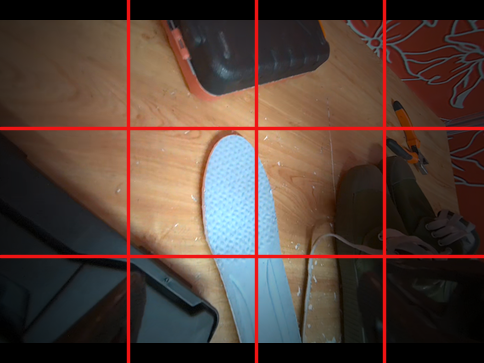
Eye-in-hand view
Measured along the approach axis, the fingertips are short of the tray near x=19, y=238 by 3.2 centimeters.
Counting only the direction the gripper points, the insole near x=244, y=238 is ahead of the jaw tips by 10.5 centimeters.
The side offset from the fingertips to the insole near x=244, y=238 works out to 0.5 centimeters left.
